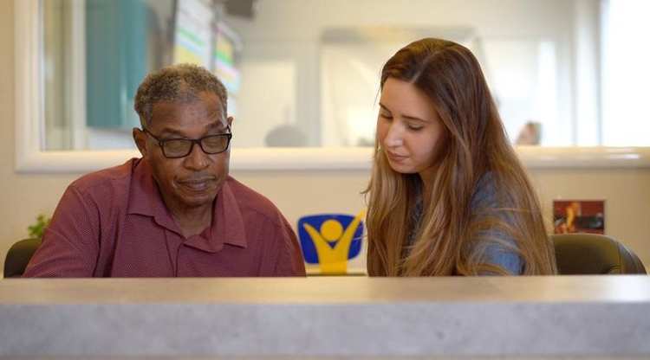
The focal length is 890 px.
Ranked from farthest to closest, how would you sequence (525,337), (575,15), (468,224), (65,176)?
(575,15) → (65,176) → (468,224) → (525,337)

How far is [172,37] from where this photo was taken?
4.05 meters

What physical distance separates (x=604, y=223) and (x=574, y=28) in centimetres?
112

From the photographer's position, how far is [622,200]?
10.3ft

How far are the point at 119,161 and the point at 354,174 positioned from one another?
34.0 inches

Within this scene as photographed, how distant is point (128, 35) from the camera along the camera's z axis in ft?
12.5

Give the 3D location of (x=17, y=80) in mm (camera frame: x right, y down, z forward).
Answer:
(-1118, -364, 3230)

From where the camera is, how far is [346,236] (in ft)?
10.1

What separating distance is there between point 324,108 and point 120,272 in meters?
2.17

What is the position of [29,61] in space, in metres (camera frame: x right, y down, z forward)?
(-1.08, -0.44, 3.25)

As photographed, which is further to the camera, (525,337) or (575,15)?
(575,15)

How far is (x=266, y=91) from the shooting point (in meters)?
4.03

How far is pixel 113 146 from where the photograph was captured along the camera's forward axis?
348 cm

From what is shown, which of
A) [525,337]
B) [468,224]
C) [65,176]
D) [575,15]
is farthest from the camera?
[575,15]

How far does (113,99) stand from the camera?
3689 mm

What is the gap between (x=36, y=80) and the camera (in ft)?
10.8

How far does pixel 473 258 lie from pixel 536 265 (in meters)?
0.12

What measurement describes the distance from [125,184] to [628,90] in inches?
92.7

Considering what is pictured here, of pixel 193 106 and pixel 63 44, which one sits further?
pixel 63 44

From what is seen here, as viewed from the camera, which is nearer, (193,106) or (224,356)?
(224,356)

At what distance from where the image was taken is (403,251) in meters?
1.91

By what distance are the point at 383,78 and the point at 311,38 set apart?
228 centimetres

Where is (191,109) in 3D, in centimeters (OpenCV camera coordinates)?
(-28, -15, 187)
